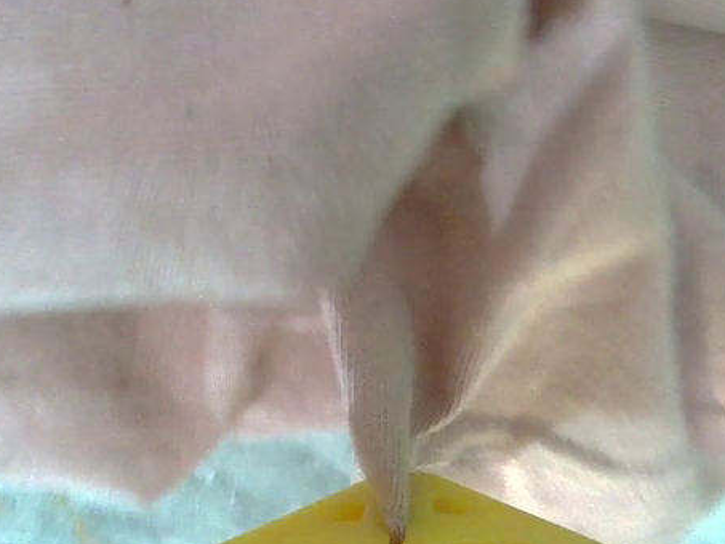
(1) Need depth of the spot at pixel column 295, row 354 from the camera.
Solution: 112 millimetres
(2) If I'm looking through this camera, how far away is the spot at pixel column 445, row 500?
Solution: 83 millimetres
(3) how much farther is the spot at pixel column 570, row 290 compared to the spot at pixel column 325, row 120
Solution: 35 millimetres
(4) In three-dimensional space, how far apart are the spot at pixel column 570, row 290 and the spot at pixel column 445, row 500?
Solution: 39 millimetres
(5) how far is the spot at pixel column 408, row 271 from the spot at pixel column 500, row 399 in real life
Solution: 32 millimetres
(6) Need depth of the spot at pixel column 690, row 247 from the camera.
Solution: 100 millimetres
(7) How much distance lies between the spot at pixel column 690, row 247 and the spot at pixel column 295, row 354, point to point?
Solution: 70 millimetres
